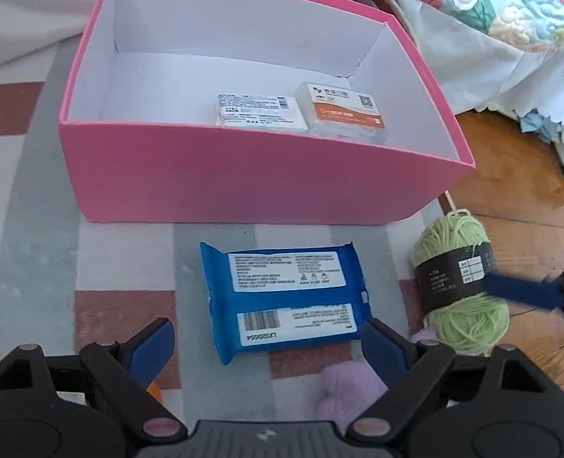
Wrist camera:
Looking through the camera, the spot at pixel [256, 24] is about 321mm away.
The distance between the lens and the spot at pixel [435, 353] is 91mm.
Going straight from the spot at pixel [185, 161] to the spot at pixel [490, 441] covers 186mm.
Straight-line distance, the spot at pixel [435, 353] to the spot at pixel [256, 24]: 342mm.
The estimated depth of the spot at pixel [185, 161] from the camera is 191mm.
